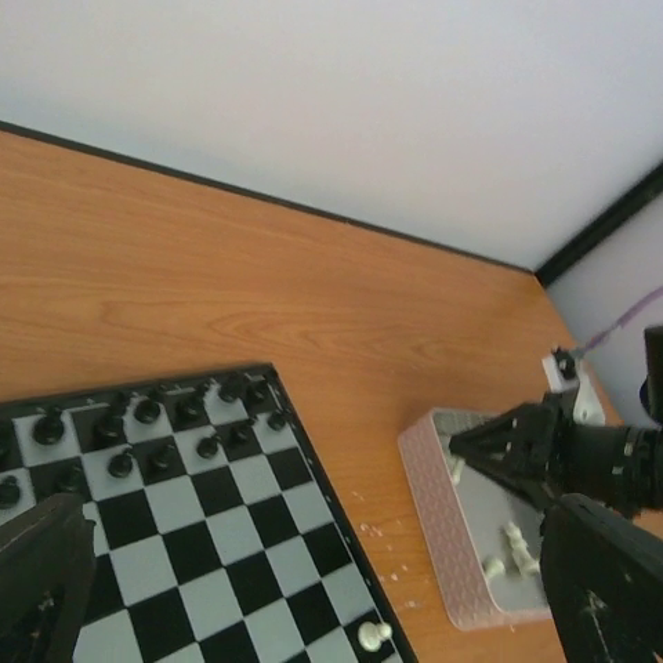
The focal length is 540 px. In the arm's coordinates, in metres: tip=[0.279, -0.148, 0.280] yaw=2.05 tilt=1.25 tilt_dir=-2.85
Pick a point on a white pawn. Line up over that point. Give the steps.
White pawn: pixel (372, 634)
Going straight down, the gripper lands: below the image
Error right in the image ~ 0.178 m
Error up in the image ~ 0.061 m
Image right, in the arm's axes = (cos(yaw), sin(yaw)) = (cos(2.05), sin(2.05)) = (-0.461, 0.887)
Image up, in the arm's axes = (-sin(yaw), cos(yaw)) = (-0.887, -0.461)
Move = error right * image right + error up * image up = 0.178 * (-0.461, 0.887) + 0.061 * (-0.887, -0.461) = (-0.136, 0.130) m
New position = tip + move = (0.279, -0.148) + (-0.136, 0.130) = (0.143, -0.018) m
Distance to move = sqrt((-0.136)**2 + 0.130**2) = 0.188 m
Lined up to begin with (within 0.02 m)? 0.188 >= 0.02, so no
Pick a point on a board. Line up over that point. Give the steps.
Board: pixel (229, 555)
Going straight down, the gripper lands: below the image
Error right in the image ~ 0.076 m
Error up in the image ~ 0.095 m
Image right, in the arm's axes = (cos(yaw), sin(yaw)) = (cos(2.05), sin(2.05)) = (-0.461, 0.887)
Image up, in the arm's axes = (-sin(yaw), cos(yaw)) = (-0.887, -0.461)
Move = error right * image right + error up * image up = 0.076 * (-0.461, 0.887) + 0.095 * (-0.887, -0.461) = (-0.119, 0.024) m
New position = tip + move = (0.279, -0.148) + (-0.119, 0.024) = (0.160, -0.124) m
Distance to move = sqrt((-0.119)**2 + 0.024**2) = 0.121 m
Lined up to begin with (within 0.02 m)? 0.121 >= 0.02, so no
